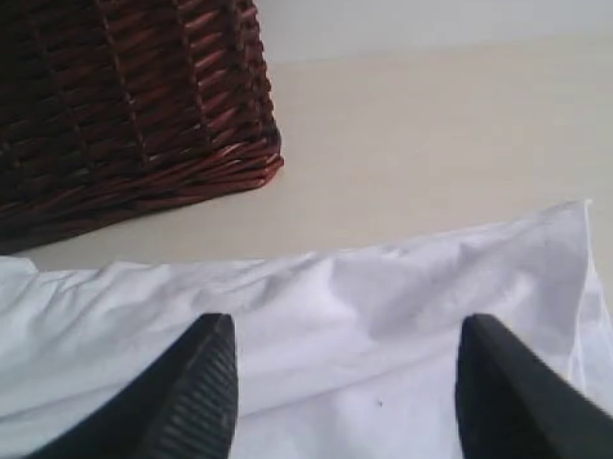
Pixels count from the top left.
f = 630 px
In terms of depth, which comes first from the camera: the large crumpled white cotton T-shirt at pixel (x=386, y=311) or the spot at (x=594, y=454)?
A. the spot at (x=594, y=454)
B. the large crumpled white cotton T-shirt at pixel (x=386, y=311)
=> A.
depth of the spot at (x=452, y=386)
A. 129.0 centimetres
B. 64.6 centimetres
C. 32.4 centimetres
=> C.
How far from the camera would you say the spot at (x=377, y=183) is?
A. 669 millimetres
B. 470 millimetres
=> B.
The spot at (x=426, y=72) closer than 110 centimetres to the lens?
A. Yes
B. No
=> A.
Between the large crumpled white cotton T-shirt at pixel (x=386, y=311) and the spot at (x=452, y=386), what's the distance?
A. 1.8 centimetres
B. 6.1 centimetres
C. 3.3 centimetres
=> B.
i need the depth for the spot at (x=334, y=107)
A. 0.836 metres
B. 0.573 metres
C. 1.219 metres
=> B.
